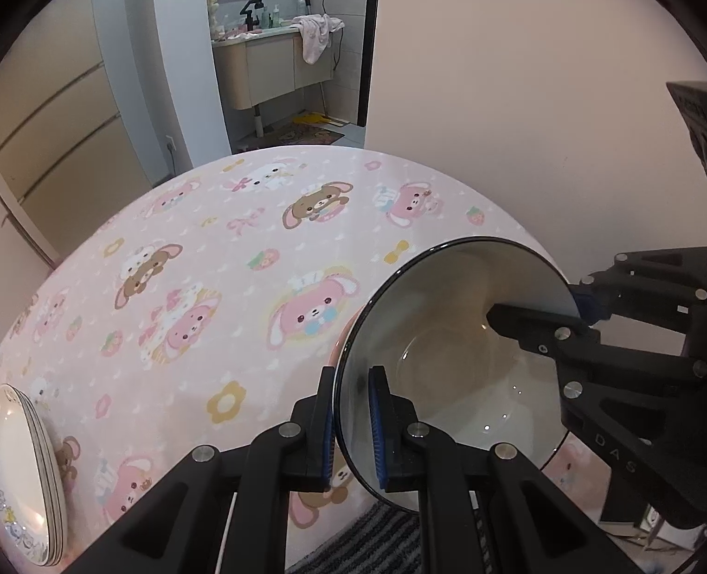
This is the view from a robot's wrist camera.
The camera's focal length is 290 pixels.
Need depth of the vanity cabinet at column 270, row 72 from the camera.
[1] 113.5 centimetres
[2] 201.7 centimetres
1
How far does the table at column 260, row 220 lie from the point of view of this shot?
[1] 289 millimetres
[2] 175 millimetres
1
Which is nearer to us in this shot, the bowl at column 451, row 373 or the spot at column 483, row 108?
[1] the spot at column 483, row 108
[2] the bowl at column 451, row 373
2
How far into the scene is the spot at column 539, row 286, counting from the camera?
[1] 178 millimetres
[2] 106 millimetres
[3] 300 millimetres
2
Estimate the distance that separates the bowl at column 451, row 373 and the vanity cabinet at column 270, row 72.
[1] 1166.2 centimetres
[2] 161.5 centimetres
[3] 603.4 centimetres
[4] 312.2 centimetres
2
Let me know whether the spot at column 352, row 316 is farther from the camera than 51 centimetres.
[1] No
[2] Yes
1
